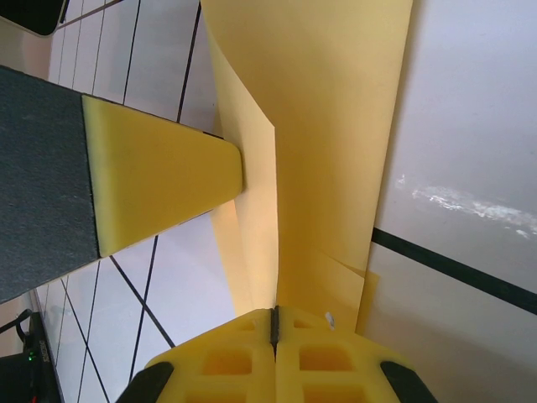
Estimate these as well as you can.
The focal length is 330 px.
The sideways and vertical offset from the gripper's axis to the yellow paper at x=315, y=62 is 13 mm right and 66 mm up.
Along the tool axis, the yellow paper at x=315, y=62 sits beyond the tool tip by 49 mm.
